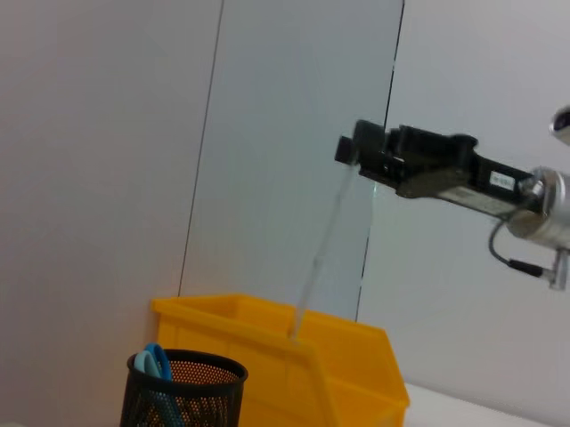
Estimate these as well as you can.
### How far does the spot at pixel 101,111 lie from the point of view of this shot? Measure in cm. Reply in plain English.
The z-distance from the camera to the spot at pixel 101,111 is 45.6 cm.

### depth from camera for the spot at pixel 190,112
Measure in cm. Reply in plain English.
Looking through the camera, the spot at pixel 190,112 is about 53.9 cm away.

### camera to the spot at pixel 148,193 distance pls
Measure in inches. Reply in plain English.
The depth of the spot at pixel 148,193 is 20.0 in.

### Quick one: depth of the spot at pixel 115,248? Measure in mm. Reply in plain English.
From the viewpoint of this photo, the spot at pixel 115,248 is 485 mm away.

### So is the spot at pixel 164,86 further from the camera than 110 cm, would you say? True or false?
false

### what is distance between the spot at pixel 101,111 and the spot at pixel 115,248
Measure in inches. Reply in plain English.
From the spot at pixel 101,111 to the spot at pixel 115,248 it is 4.7 in.

